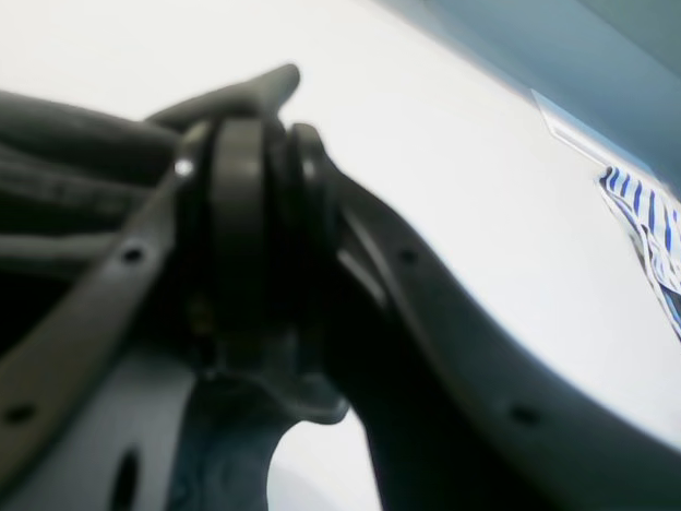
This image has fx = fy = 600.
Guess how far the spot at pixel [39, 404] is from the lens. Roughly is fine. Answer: roughly 6 cm
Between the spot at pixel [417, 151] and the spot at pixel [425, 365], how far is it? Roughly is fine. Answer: roughly 47 cm
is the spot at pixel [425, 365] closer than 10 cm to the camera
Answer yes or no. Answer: yes
